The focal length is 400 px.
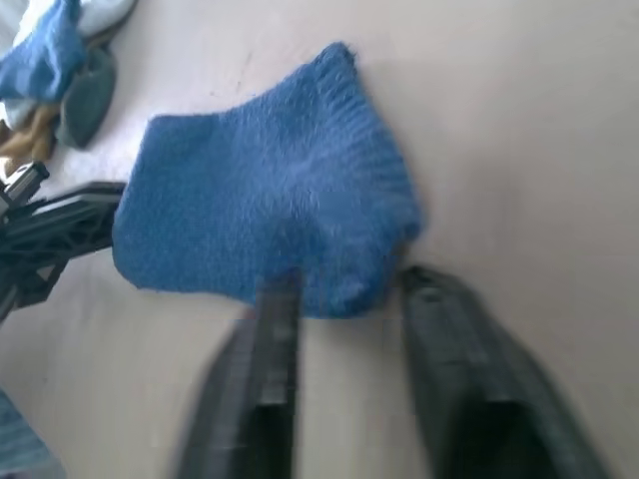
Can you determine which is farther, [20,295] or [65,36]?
[65,36]

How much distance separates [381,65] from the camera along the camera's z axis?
13.0 cm

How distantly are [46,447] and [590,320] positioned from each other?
246 mm

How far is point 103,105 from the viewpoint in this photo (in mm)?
277

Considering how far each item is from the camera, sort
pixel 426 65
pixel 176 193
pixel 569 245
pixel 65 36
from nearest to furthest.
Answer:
1. pixel 569 245
2. pixel 426 65
3. pixel 176 193
4. pixel 65 36

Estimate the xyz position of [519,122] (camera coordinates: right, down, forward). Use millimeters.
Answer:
(51, -29, 97)

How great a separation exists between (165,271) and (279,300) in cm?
9.1

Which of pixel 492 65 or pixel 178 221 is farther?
pixel 178 221

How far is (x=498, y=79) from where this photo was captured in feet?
0.34

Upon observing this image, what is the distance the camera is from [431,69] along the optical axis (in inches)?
4.62

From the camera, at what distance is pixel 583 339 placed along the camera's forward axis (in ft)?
0.26

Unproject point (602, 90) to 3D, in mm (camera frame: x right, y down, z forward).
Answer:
(66, -34, 89)

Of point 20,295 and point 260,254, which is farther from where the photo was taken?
point 20,295

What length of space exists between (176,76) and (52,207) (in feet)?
0.34

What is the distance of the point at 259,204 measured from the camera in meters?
0.14

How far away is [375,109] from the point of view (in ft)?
0.41

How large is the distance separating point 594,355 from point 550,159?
4.4cm

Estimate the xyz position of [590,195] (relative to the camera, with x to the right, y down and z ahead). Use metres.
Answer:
(0.060, -0.010, 0.085)

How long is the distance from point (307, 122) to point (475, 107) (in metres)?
0.05

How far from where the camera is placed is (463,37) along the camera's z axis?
0.11 metres

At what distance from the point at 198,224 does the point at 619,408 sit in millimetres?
134

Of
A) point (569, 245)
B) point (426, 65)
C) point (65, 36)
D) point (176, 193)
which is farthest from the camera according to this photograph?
point (65, 36)

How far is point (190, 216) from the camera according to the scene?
6.04 inches
